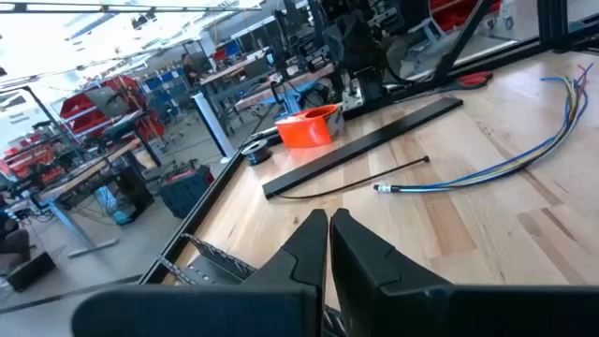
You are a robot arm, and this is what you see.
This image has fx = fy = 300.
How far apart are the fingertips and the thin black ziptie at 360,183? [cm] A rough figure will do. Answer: About 36 cm from the thin black ziptie at 360,183.
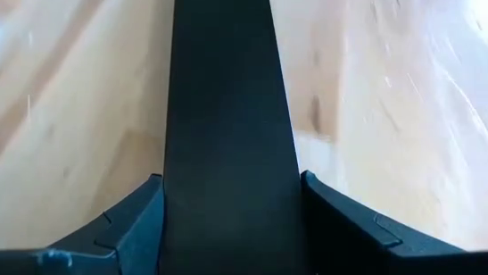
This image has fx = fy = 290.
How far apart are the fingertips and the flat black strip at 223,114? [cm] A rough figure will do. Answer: About 3 cm from the flat black strip at 223,114.
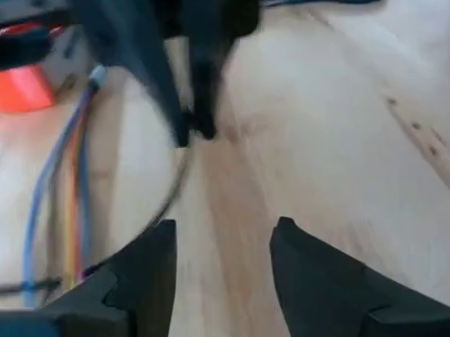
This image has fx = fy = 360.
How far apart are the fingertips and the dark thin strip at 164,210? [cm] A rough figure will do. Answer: About 10 cm from the dark thin strip at 164,210.
